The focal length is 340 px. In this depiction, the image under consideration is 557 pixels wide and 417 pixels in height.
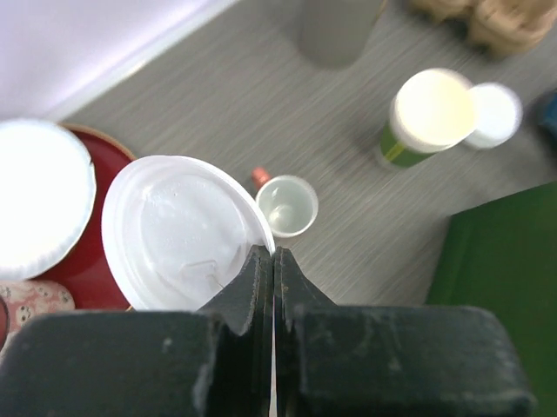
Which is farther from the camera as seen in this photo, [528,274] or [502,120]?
[502,120]

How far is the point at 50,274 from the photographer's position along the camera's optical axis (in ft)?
1.443

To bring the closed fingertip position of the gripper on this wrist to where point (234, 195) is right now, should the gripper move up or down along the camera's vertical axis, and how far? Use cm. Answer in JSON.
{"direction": "up", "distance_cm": 2.5}

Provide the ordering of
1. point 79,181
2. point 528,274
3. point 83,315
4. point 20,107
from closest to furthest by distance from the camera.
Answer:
point 83,315 → point 528,274 → point 79,181 → point 20,107

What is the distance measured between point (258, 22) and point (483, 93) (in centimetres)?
34.9

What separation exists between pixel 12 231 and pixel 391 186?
0.499 meters

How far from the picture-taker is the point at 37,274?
0.399 meters

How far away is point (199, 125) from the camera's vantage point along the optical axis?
491mm

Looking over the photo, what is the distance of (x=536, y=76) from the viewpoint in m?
0.519

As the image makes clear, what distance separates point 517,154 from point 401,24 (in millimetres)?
264

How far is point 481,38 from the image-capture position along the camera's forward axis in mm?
494

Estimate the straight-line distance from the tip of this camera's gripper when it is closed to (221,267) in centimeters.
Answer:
3.1

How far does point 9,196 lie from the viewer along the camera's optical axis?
44.1 centimetres

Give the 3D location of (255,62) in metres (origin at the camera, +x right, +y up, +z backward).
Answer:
(-0.036, 0.223, -0.514)

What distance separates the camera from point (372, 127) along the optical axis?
49.6cm

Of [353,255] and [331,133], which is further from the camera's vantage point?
[331,133]

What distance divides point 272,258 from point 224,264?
0.149 ft

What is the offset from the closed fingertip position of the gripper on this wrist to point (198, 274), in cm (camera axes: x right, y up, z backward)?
(-3.8, -1.5, -2.4)

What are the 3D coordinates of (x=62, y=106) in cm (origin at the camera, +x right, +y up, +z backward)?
(-31.9, 15.3, -49.7)

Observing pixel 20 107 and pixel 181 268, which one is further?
pixel 20 107

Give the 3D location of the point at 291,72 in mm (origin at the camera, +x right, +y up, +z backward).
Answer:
(18, 207, -512)

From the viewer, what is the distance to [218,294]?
9.1 centimetres

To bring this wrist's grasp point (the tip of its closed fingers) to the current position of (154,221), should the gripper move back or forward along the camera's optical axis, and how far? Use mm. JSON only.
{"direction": "forward", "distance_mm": 24}

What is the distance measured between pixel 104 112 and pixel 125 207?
39.4 centimetres

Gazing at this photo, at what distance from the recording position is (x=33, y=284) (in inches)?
15.15

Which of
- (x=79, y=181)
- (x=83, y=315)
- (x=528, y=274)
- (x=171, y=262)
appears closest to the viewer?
(x=83, y=315)

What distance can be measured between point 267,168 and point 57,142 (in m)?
0.275
